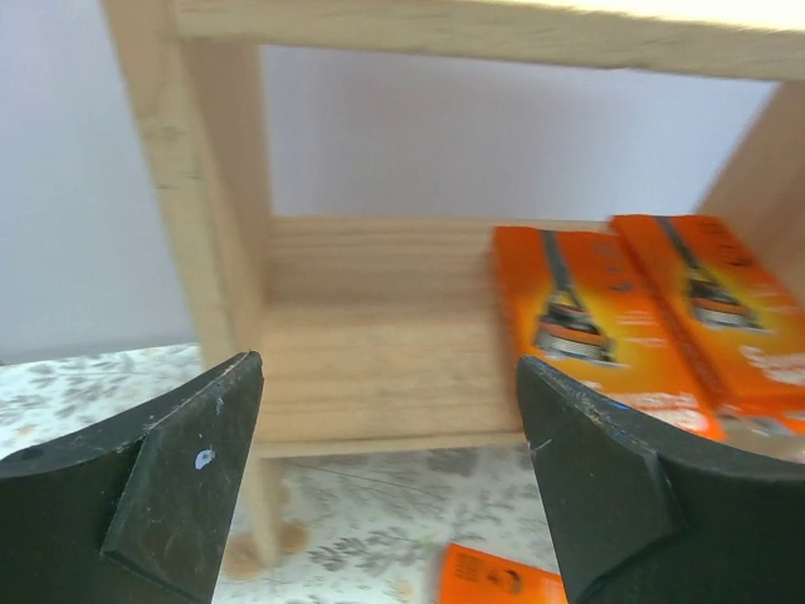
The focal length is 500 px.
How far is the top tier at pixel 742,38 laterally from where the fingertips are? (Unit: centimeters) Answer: 9.7 centimeters to the right
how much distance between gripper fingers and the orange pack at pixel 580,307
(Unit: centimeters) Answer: 21.3 centimeters
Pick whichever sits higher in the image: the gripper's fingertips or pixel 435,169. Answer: pixel 435,169
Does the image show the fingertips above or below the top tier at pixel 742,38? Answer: below
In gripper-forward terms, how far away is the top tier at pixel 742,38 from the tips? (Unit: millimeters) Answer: 61 millimeters
